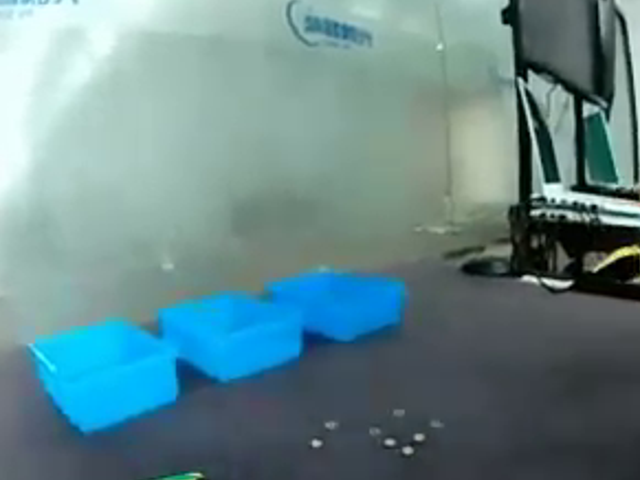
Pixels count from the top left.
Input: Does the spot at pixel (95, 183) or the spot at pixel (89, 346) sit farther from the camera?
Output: The spot at pixel (95, 183)
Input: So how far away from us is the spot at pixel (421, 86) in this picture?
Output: Approximately 114.7 cm
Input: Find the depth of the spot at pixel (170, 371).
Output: Approximately 41.3 cm
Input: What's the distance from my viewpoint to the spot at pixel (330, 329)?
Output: Approximately 57.2 cm
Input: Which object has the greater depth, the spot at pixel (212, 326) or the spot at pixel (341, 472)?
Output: The spot at pixel (212, 326)
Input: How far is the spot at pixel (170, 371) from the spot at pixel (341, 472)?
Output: Approximately 20.1 cm
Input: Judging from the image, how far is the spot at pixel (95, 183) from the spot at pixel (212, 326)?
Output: Approximately 28.5 cm
